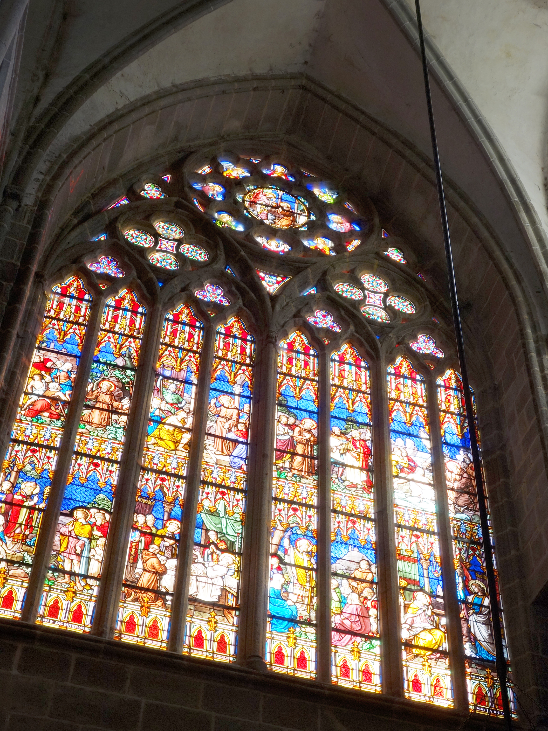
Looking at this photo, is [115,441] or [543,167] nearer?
[115,441]

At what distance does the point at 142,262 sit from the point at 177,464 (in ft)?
8.36

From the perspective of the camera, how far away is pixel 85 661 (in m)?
7.72

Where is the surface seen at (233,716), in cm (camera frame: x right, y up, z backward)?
(-28, -243, -777)

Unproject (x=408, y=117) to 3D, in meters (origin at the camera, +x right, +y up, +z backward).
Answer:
(1.50, 2.75, -12.56)

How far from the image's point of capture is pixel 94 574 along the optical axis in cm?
862

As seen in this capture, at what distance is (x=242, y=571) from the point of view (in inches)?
355

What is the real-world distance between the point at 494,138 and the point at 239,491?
5.00 meters

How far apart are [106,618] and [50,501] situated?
1162 millimetres

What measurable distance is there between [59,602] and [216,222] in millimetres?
5181

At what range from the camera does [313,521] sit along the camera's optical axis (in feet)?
31.4

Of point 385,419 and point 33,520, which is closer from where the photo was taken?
point 33,520

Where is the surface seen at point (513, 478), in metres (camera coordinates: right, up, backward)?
(2.22, -1.05, -10.44)

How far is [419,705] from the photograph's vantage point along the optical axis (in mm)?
8241

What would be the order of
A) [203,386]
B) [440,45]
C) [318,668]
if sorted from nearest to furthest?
1. [318,668]
2. [203,386]
3. [440,45]

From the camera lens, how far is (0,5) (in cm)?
705

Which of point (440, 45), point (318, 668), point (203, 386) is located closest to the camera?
point (318, 668)

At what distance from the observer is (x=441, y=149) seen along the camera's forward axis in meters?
12.4

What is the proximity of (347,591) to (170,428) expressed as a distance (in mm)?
2109

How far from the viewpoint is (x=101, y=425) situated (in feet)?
31.8

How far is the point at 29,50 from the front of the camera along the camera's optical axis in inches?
426

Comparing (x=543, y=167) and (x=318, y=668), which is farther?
(x=543, y=167)

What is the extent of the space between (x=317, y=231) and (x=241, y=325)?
204cm
